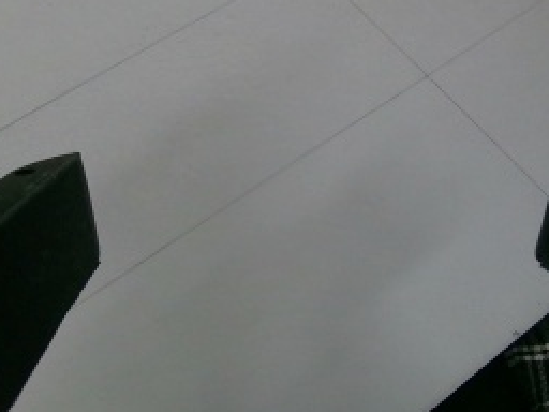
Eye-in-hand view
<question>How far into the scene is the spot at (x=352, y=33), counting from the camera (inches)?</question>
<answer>Looks like 8.9 inches.</answer>
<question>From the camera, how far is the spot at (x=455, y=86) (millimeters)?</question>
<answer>It's about 210 millimeters away.</answer>
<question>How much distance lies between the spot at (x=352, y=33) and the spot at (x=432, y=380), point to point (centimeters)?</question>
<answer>Around 16.0 centimeters, point to point.</answer>
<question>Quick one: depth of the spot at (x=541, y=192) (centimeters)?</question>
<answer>18.9 centimeters or so.</answer>
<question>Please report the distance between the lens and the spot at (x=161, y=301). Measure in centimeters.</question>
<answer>Roughly 18.1 centimeters from the viewpoint.</answer>
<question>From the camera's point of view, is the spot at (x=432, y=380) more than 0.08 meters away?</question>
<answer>Yes.</answer>
